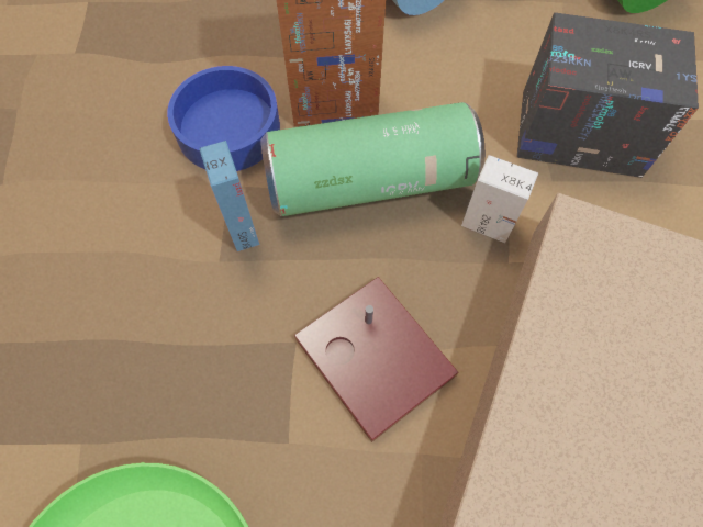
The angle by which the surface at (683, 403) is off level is 0 degrees.
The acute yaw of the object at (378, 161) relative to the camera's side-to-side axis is 11 degrees.
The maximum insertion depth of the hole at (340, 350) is 5 millimetres.
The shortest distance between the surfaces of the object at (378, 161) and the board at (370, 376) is 48 millimetres.
